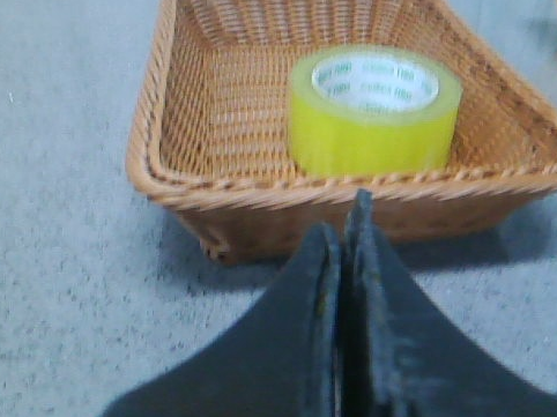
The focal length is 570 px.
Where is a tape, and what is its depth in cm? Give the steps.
Location: (383, 127)
Edges: (290, 110), (457, 110)
Size in the image = 457 - 290 = 167 px
Physical size ≈ 10.1 cm
Distance from the camera = focal length × physical size / size in the image = 570 × 10.1 / 167 = 34.5 cm
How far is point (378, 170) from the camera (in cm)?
32.8
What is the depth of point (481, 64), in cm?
41.4
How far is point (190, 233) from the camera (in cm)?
32.3
